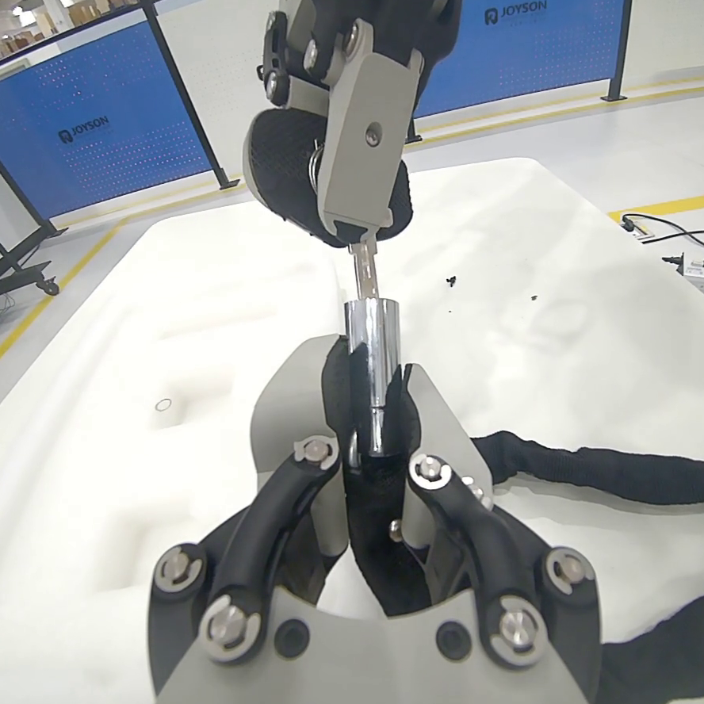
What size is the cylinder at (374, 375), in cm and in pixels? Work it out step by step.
Physical size ≈ 5.0 cm
Edge pixels: (371, 298), (379, 457)
Size in the image = √((379 − 371)² + (457 − 298)²) = 159 px
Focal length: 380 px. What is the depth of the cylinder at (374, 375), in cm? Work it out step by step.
Depth = focal length × physical size ÷ size in the image = 380 × 5.0 ÷ 159 = 11.9 cm
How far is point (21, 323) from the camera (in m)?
1.890
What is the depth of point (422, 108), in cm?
253.3
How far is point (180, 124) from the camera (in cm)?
248.4
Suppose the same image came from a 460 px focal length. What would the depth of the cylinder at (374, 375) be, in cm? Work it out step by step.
Depth = focal length × physical size ÷ size in the image = 460 × 5.0 ÷ 159 = 14.5 cm
